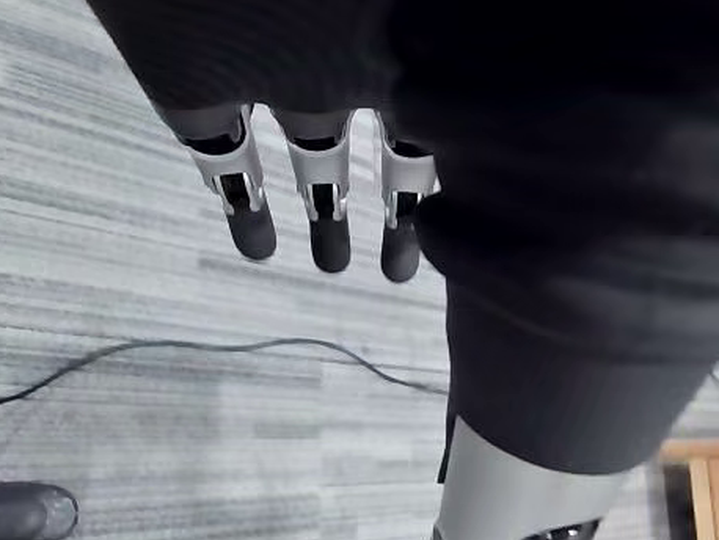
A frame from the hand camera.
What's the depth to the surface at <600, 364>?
Depth: 0.072 m.
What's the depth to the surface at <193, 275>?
Depth: 0.685 m.
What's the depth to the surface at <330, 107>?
Depth: 0.101 m.
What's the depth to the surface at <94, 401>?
Depth: 0.597 m.
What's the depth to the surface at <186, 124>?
Depth: 0.128 m.
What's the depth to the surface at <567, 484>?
Depth: 0.100 m.
